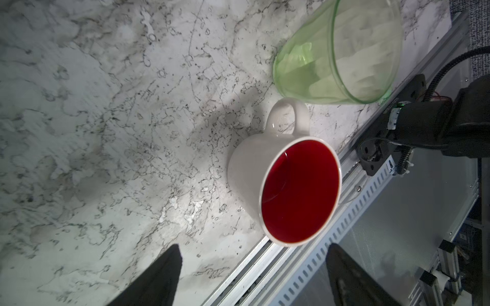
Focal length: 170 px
- in-plane offset from the gripper axis to the handle (millimeters; positive means right and down): (+43, -53)
- the handle forward separation from fingertips along the tool axis (millimeters): 78
